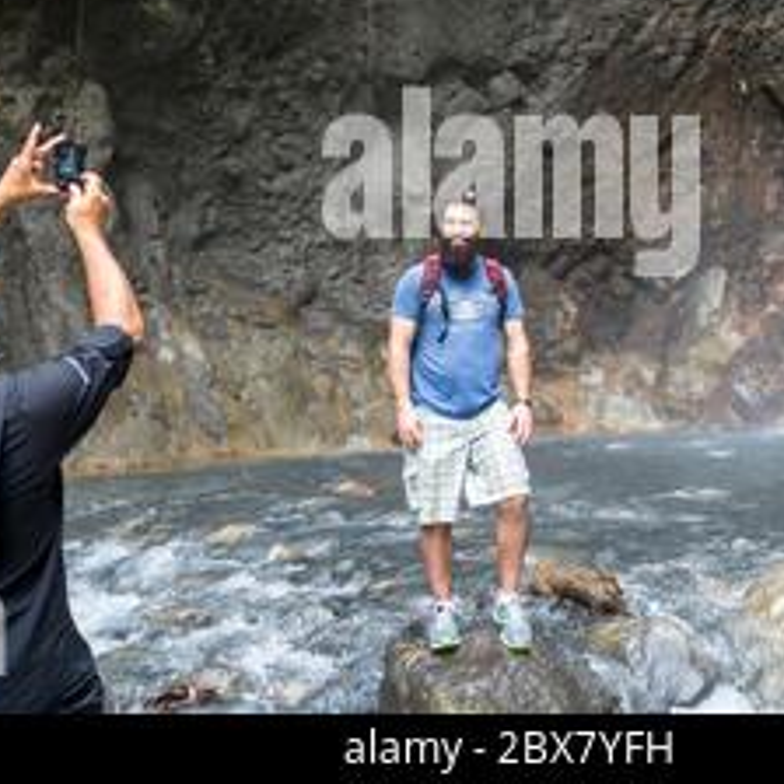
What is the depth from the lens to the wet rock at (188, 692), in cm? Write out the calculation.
Edges: (145, 703), (234, 682)
Real size across the view ≈ 37.4 cm
Apparent size = √((234 − 145)² + (703 − 682)²) = 91 px
Focal length ≈ 1260 px
Distance from the camera = focal length × real size ÷ apparent size = 1260 × 37.4 ÷ 91 = 517.8 cm
